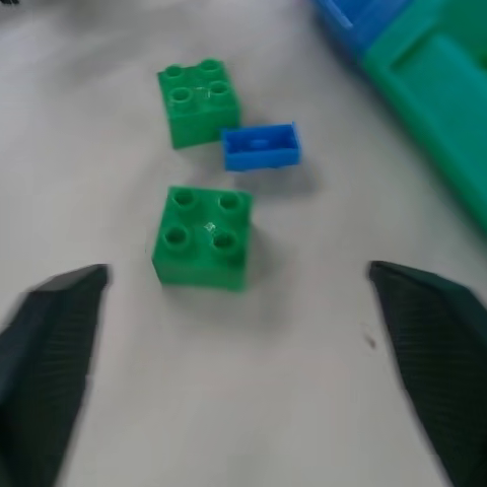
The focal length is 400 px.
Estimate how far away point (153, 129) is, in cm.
19.1
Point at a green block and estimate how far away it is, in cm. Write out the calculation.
Location: (201, 103)
Opposite edges: (193, 66), (209, 141)
Apparent size = sqrt((209 - 193)**2 + (141 - 66)**2) = 77 px
Actual size ~ 3.5 cm
Depth = focal length * actual size / apparent size = 400 * 3.5 / 77 = 18.2 cm
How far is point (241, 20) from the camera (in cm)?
22.9
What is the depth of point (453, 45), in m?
0.142
